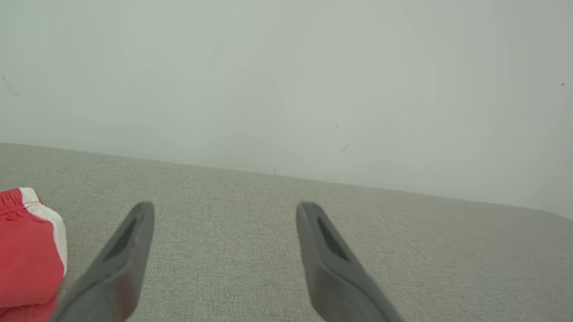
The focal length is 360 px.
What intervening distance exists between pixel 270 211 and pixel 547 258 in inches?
13.69

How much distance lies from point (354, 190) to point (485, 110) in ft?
1.19

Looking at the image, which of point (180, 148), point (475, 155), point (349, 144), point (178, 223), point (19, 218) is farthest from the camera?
point (475, 155)

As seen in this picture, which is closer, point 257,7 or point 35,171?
point 35,171

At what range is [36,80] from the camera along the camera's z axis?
1.588ft

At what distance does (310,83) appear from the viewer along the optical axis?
1.973 feet

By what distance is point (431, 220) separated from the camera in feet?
1.55

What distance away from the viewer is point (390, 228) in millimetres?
421

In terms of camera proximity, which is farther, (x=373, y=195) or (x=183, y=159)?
(x=183, y=159)

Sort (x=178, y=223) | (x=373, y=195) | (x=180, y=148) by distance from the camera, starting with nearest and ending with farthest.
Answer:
(x=178, y=223), (x=373, y=195), (x=180, y=148)

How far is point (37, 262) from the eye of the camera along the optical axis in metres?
0.19

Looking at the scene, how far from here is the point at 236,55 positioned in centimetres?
54.9

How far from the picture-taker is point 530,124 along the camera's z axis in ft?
2.47

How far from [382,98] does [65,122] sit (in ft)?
1.73

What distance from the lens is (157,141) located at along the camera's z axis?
578mm

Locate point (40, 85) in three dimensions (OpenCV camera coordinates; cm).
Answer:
(-37.3, -11.8, 48.8)

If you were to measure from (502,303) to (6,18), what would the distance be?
2.225 feet

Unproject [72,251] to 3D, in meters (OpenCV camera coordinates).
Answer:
(-0.165, 0.070, 0.249)

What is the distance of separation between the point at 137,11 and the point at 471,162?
0.66 metres

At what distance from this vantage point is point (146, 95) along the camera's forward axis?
0.54 metres

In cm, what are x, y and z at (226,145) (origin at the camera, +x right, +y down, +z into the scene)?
(-10.5, -2.8, 61.3)

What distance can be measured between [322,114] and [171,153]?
0.27 m

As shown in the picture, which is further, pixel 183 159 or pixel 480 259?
pixel 183 159
